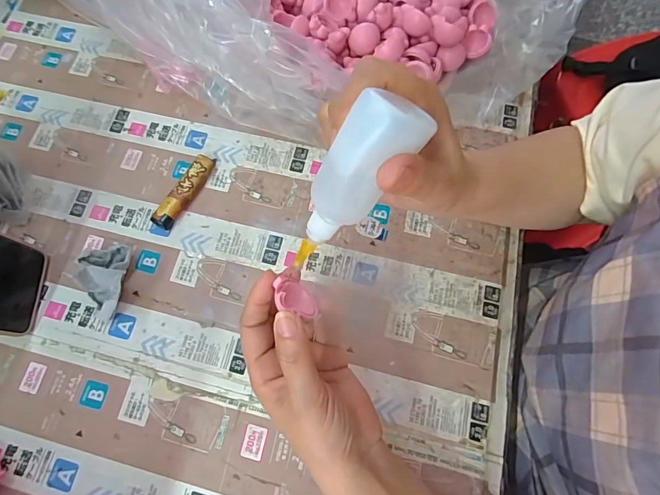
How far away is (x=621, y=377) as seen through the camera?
0.232 m

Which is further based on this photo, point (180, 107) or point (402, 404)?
point (180, 107)

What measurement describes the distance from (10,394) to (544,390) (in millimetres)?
408

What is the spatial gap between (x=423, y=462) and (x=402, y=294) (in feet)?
0.421

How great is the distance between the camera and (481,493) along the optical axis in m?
0.309

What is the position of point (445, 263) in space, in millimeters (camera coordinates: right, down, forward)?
(99, 14, 369)

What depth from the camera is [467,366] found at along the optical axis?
1.115 feet

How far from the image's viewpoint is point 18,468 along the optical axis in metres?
0.289

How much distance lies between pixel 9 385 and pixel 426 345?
34.5 centimetres

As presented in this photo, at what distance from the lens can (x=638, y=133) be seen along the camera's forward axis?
0.295 metres

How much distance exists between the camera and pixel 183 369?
0.324 metres

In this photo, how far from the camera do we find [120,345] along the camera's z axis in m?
0.326

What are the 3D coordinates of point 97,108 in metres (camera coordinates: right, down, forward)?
(-0.244, -0.145, 0.401)

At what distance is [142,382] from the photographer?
0.318m

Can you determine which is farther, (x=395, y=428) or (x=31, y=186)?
(x=31, y=186)

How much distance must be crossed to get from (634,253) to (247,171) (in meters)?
0.297

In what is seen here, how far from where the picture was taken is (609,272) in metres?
0.261

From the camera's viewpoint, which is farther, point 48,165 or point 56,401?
point 48,165

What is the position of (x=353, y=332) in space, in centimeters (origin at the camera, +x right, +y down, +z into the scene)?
(1.8, 7.1, 34.3)

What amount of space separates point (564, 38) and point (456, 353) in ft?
1.095

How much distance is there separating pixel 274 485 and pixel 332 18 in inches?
16.09
